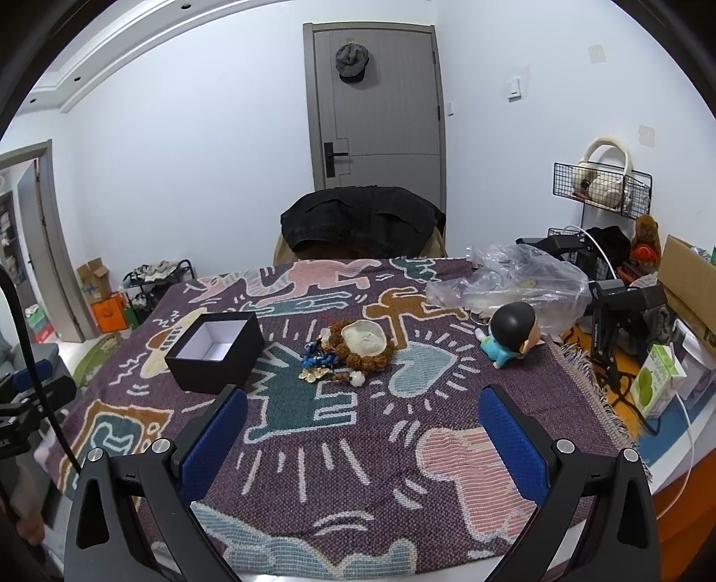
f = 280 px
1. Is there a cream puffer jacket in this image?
no
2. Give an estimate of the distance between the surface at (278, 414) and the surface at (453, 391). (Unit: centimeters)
20.3 cm
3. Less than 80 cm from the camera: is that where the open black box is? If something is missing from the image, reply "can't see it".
yes
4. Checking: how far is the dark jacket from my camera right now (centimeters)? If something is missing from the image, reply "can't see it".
79.1 cm
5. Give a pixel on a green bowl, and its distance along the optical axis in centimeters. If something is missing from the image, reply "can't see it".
can't see it
